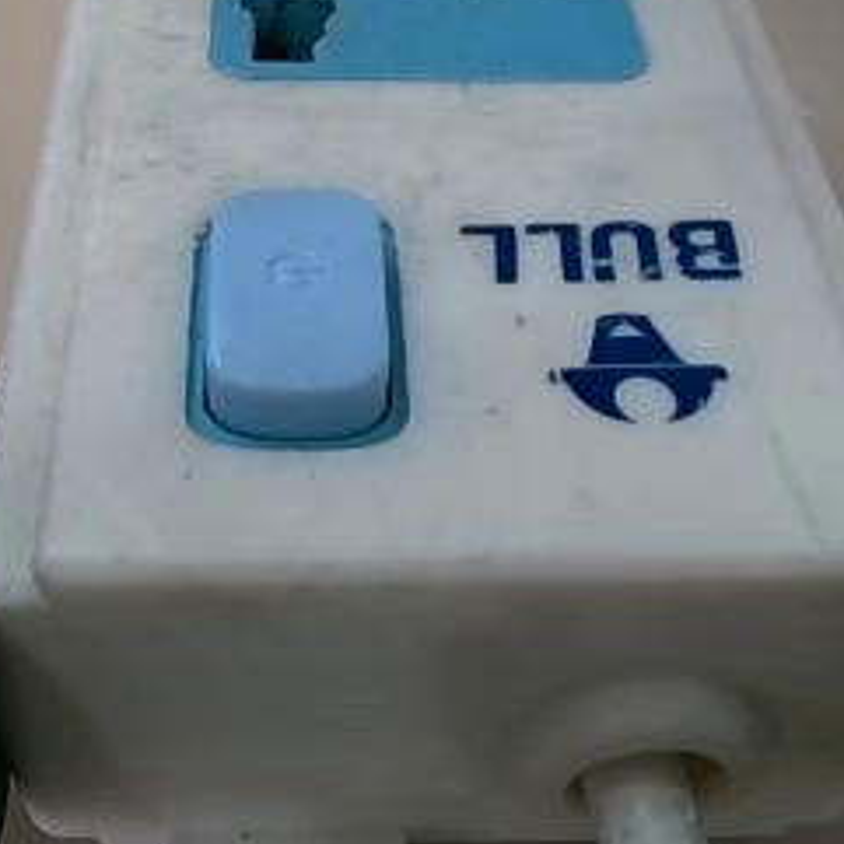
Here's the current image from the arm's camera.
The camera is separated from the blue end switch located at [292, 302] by 8 cm.
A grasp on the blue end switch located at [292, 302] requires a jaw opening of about 1 cm.
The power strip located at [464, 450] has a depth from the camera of 8 cm.
